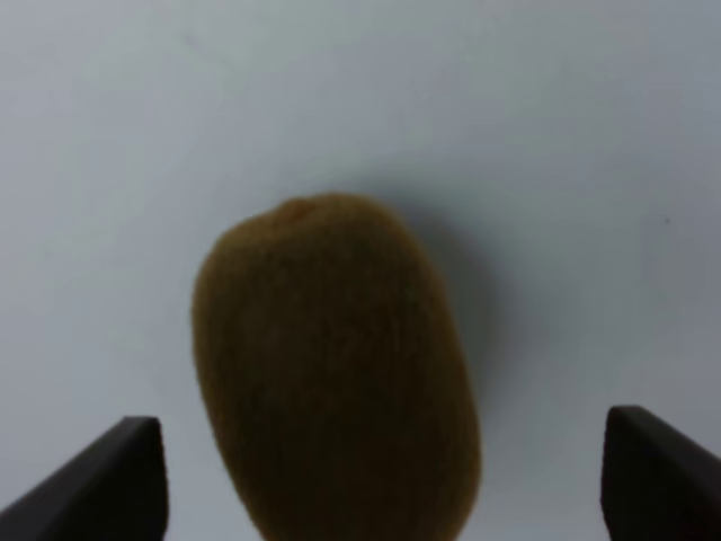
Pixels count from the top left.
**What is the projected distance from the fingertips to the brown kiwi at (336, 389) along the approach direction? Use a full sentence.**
Along the gripper's pointing direction, the brown kiwi at (336, 389) lies ahead of the fingertips by 0.8 centimeters.

